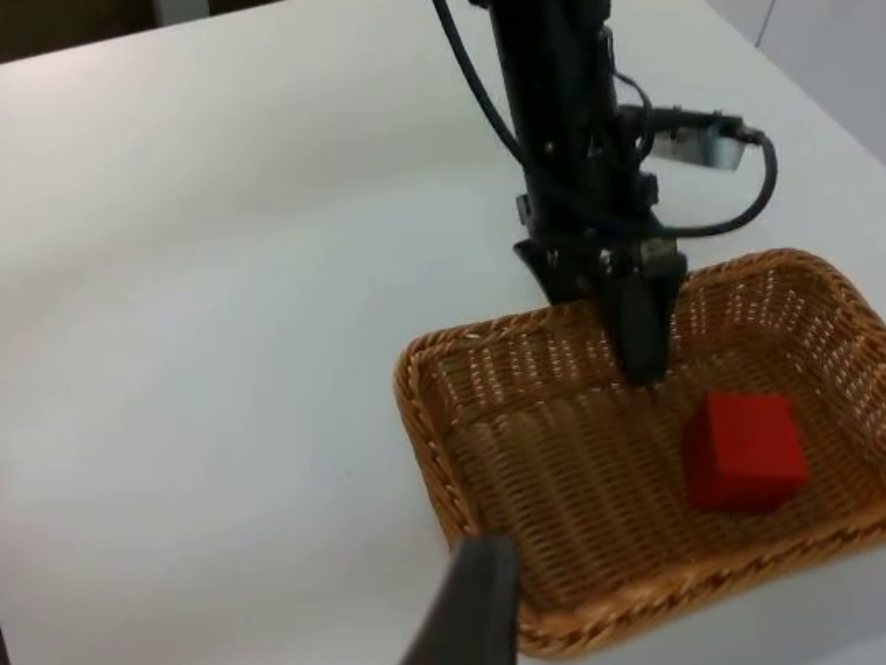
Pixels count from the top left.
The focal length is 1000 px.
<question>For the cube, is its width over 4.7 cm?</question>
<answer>Yes.</answer>
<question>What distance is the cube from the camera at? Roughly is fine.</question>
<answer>54 cm.</answer>
